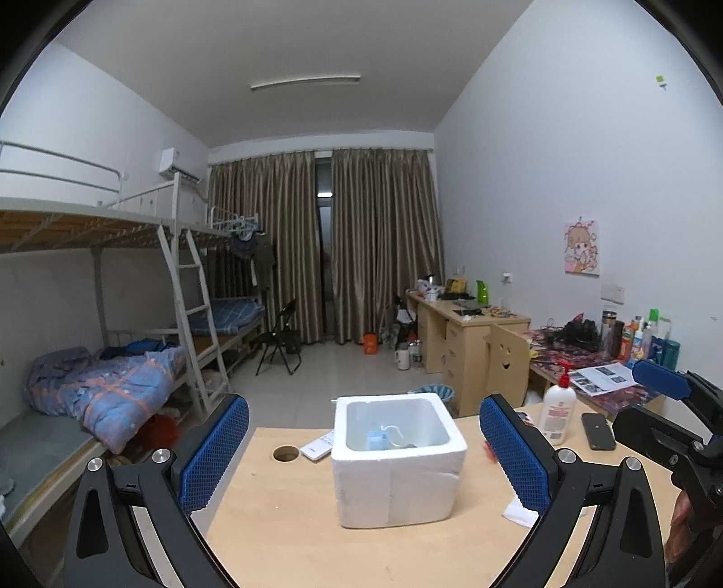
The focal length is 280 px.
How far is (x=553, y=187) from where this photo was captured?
4.070ft

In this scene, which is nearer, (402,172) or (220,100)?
(220,100)

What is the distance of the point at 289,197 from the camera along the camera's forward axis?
3253 millimetres

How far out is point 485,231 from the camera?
224.4cm

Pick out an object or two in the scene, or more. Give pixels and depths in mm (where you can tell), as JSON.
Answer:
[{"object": "white remote control", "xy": [316, 449], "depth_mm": 497}, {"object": "white foam box", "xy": [397, 479], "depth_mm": 295}, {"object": "white pump bottle", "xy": [558, 409], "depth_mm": 428}, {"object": "black phone", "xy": [597, 430]}, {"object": "light wooden desk", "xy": [280, 520], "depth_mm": 327}, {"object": "pale blue face mask", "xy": [379, 439], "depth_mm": 414}]

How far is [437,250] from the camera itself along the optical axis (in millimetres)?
3415

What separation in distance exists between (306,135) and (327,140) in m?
0.324

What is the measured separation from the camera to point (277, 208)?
325.9 cm

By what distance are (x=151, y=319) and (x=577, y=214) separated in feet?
11.389

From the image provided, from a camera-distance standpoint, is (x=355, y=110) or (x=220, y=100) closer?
(x=220, y=100)

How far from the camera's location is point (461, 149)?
246.6 centimetres

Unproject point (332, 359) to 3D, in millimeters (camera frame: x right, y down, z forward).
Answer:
(-346, 500, 3053)

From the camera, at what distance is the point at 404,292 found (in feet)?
11.525

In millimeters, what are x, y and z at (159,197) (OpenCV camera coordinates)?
(-2168, -1238, 2171)

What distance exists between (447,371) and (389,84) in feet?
9.121

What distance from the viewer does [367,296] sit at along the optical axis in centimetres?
346.7

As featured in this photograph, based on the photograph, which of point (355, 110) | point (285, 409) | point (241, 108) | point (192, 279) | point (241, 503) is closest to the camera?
point (241, 503)

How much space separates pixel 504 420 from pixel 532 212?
1919 millimetres
